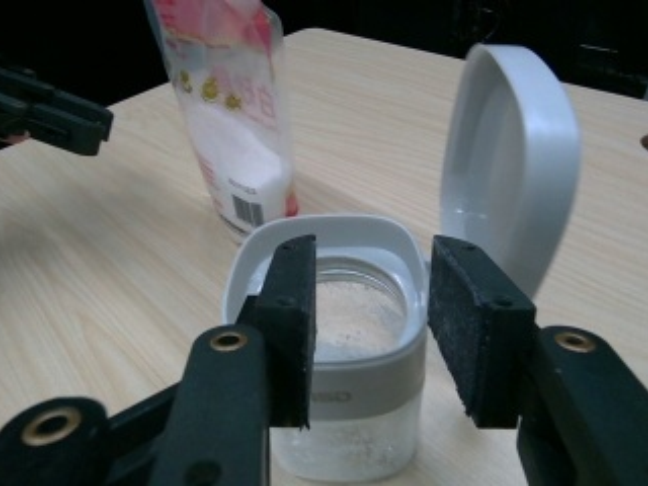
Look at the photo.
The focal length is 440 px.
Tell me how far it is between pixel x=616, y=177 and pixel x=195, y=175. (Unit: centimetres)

37.1 centimetres

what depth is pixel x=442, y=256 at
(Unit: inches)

3.7 inches

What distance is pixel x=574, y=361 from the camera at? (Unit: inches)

2.5 inches

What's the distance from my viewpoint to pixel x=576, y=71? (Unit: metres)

1.758 metres

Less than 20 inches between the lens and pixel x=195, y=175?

yep

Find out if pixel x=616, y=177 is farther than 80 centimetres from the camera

nope

